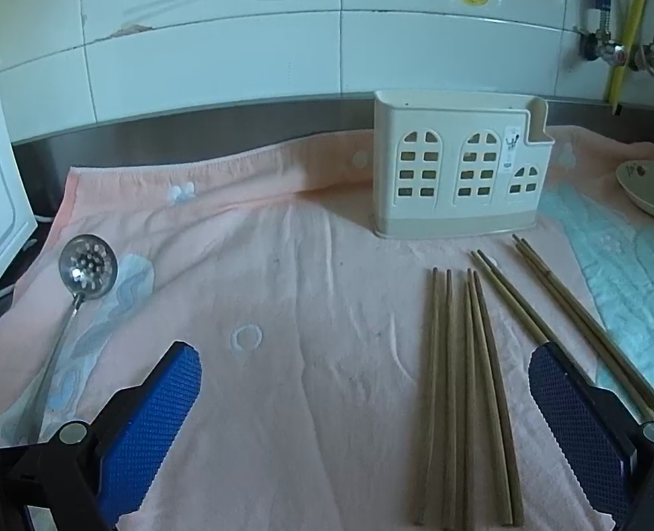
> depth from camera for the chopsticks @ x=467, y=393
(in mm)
261
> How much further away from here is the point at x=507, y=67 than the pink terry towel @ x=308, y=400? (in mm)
212
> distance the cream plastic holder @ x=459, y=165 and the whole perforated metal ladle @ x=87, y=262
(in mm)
377
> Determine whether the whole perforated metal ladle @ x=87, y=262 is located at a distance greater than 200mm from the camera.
Yes
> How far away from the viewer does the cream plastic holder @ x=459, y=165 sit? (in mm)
372
